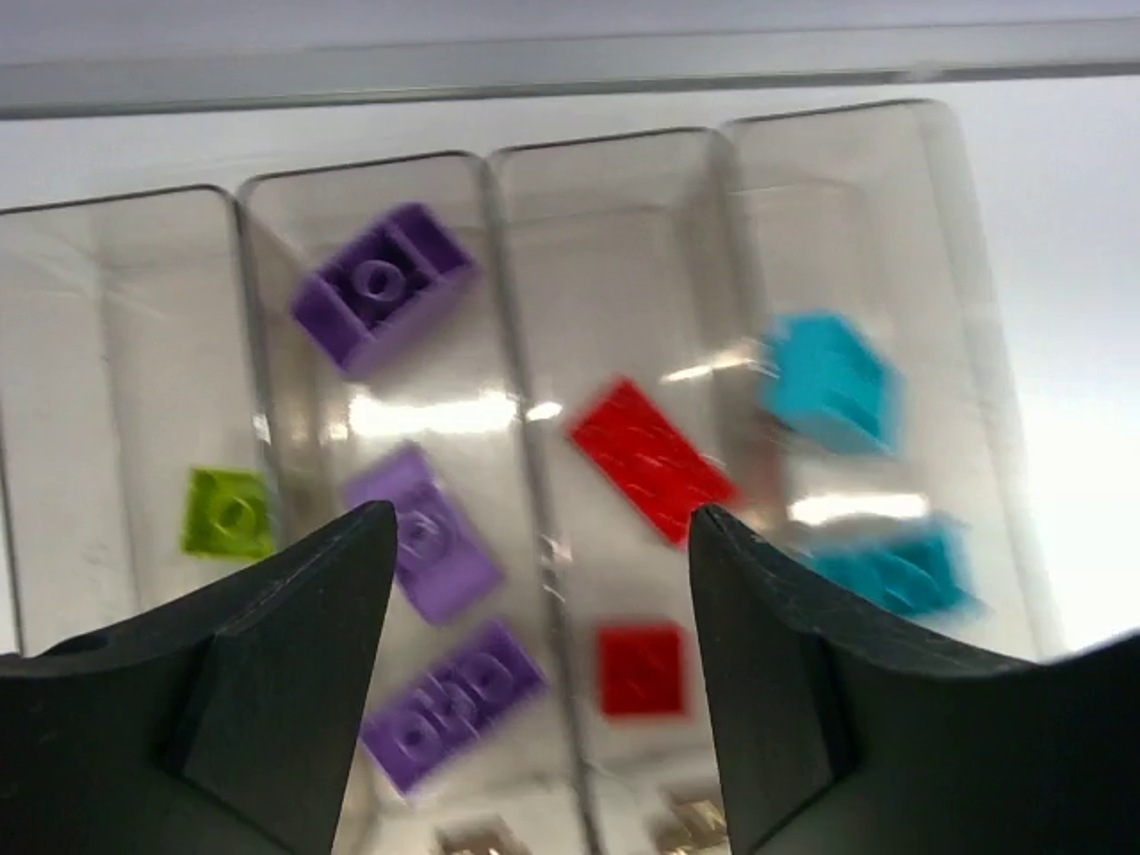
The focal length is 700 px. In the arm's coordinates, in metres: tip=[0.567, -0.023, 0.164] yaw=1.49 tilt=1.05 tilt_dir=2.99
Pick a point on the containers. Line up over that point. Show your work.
Containers: at (105, 357)
Where the gripper would land: (512, 532)
Gap right in the picture ≈ -0.157 m
Gap up in the picture ≈ 0.065 m
Picture right, in the arm's axes = (cos(yaw), sin(yaw)) = (cos(1.49), sin(1.49)) = (0.081, 0.997)
Picture up, in the arm's axes = (-sin(yaw), cos(yaw)) = (-0.997, 0.081)
Move = gap right × picture right + gap up × picture up = -0.157 × (0.081, 0.997) + 0.065 × (-0.997, 0.081) = (-0.078, -0.151) m
Goal = tip + move = (0.567, -0.023) + (-0.078, -0.151) = (0.489, -0.174) m
Length of the move = √((-0.078)² + (-0.151)²) = 0.170 m
Lined up already (within 0.02 m)? 0.170 ≥ 0.02, so no
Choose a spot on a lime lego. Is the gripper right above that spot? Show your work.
Lime lego: at (228, 513)
Where the gripper would land: (512, 532)
Gap right in the picture ≈ -0.100 m
Gap up in the picture ≈ 0.005 m
Picture right, in the arm's axes = (cos(yaw), sin(yaw)) = (cos(1.49), sin(1.49)) = (0.081, 0.997)
Picture up, in the arm's axes = (-sin(yaw), cos(yaw)) = (-0.997, 0.081)
Move = gap right × picture right + gap up × picture up = -0.100 × (0.081, 0.997) + 0.005 × (-0.997, 0.081) = (-0.013, -0.099) m
Goal = tip + move = (0.567, -0.023) + (-0.013, -0.099) = (0.554, -0.122) m
Length of the move = √((-0.013)² + (-0.099)²) = 0.100 m
Lined up (within 0.02 m)? 0.100 ≥ 0.02, so no
